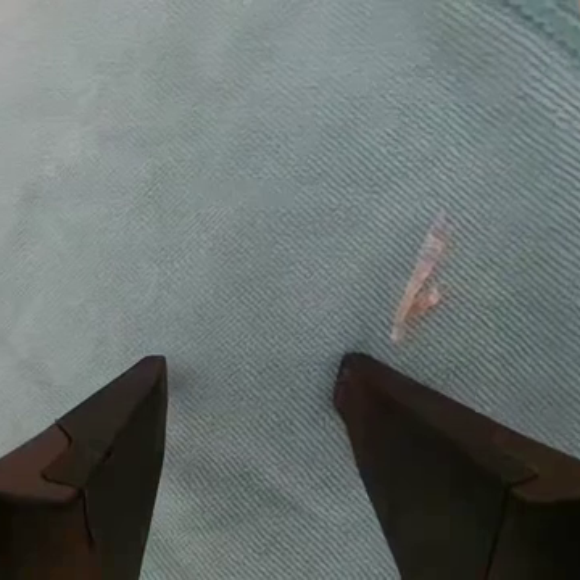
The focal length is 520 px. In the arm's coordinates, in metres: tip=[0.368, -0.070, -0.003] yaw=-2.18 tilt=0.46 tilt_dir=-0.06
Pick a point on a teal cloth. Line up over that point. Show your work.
Teal cloth: at (44, 190)
Spot straight below the gripper: (268, 378)
Offset right in the image ≈ -0.054 m
Offset up in the image ≈ 0.044 m
Image right, in the arm's axes = (cos(yaw), sin(yaw)) = (cos(-2.18), sin(-2.18)) = (-0.572, -0.820)
Image up, in the arm's axes = (-sin(yaw), cos(yaw)) = (0.820, -0.572)
Move = offset right × image right + offset up × image up = -0.054 × (-0.572, -0.820) + 0.044 × (0.820, -0.572) = (0.067, 0.019) m
Goal = tip + move = (0.368, -0.070) + (0.067, 0.019) = (0.435, -0.051) m
Distance to move = √(0.067² + 0.019²) = 0.070 m
Lined up before moving (within 0.02 m)? 0.070 ≥ 0.02, so no
